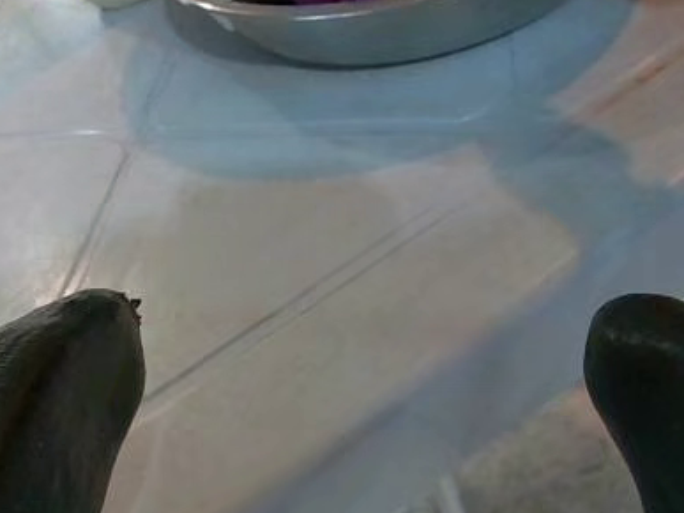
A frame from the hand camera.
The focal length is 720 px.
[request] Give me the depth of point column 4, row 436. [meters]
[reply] about 0.063 m
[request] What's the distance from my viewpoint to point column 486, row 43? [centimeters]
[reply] about 20.4 cm
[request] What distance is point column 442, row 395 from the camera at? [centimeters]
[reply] about 14.4 cm
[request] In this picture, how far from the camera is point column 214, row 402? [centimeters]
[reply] about 14.8 cm
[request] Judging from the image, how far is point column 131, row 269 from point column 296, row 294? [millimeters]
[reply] about 48 mm
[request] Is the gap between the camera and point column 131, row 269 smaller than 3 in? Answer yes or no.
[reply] no
